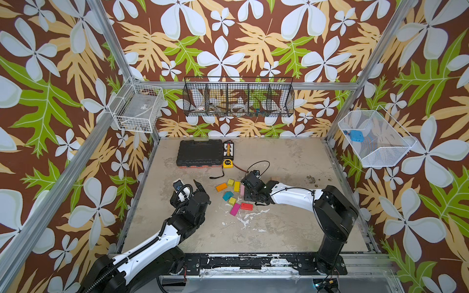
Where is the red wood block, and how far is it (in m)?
(247, 206), 0.922 m
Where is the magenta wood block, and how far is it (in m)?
(234, 211), 0.909 m
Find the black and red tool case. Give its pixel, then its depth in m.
(191, 154), 1.098 m
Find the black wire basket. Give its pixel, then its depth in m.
(213, 96), 0.992 m
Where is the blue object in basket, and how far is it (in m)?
(357, 136), 0.874 m
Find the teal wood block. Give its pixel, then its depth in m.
(227, 194), 0.937 m
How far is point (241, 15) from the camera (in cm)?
72.1
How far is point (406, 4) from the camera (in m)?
0.686
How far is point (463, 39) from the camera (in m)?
0.523
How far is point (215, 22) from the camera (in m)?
0.742
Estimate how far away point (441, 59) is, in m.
0.577
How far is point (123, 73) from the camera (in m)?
0.883
